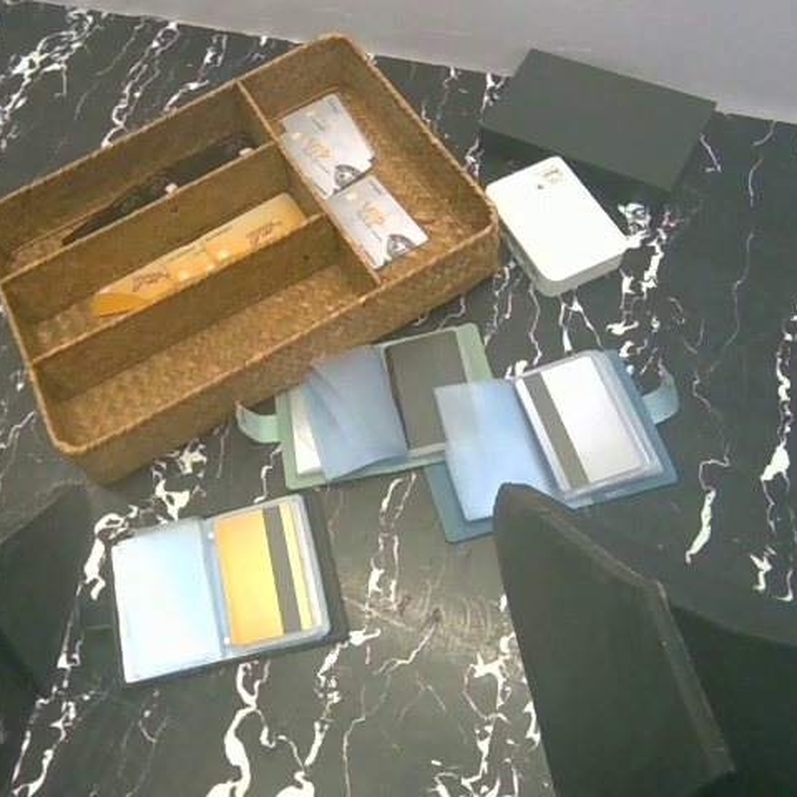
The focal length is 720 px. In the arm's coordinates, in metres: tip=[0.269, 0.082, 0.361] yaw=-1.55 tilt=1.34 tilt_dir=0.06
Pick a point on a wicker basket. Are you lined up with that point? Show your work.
Wicker basket: at (145, 374)
Where the gripper would land if it went straight down: (379, 676)
Offset right in the picture ≈ -0.170 m
Offset up in the picture ≈ 0.230 m
Picture right, in the arm's axes = (cos(yaw), sin(yaw)) = (cos(-1.55), sin(-1.55)) = (0.021, -1.000)
Picture up, in the arm's axes = (-sin(yaw), cos(yaw)) = (1.000, 0.021)
Move = offset right * picture right + offset up * picture up = -0.170 * (0.021, -1.000) + 0.230 * (1.000, 0.021) = (0.226, 0.175) m
Target = tip + move = (0.269, 0.082) + (0.226, 0.175) = (0.495, 0.257) m
Length of the move = sqrt(0.226^2 + 0.175^2) = 0.286 m
Lined up (within 0.02 m)? 0.286 >= 0.02, so no
